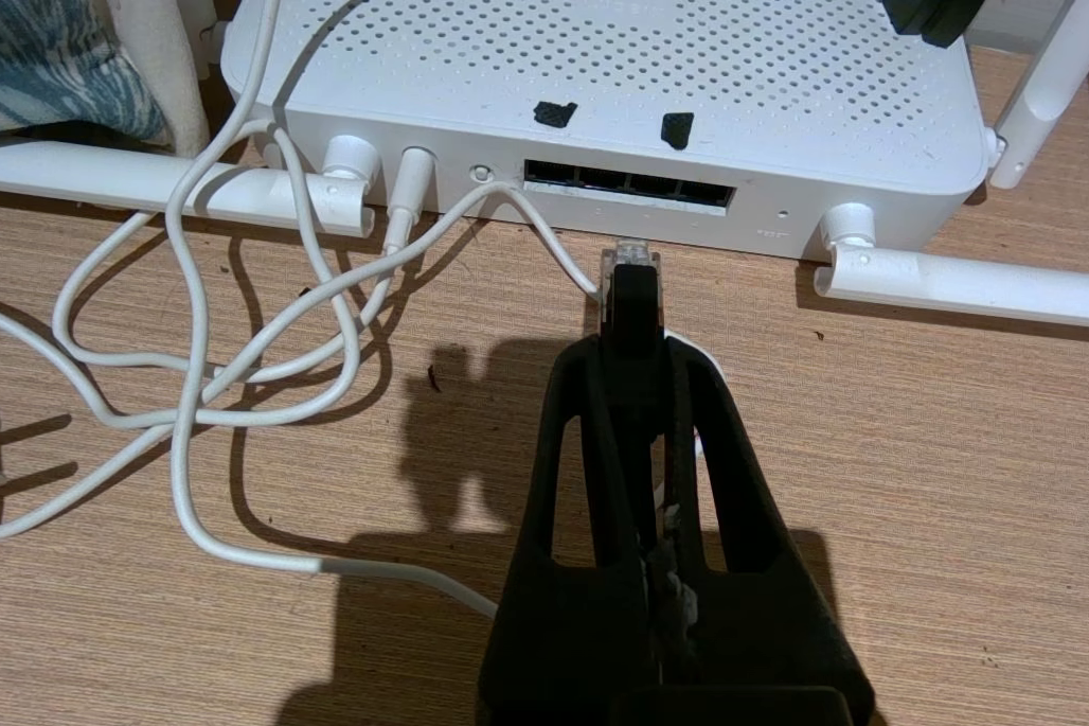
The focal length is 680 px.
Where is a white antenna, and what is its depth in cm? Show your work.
Pixel: (1049, 91)
Opposite edges: (1026, 70), (1071, 98)
Size in pixels = √((1071 - 1026)² + (98 - 70)²) = 53 px
True size ≈ 1.4 cm
Distance = focal length × true size / size in pixels = 680 × 1.4 / 53 = 18.0 cm
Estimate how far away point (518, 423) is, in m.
0.175
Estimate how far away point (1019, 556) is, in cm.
17.1
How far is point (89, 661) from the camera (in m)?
0.153
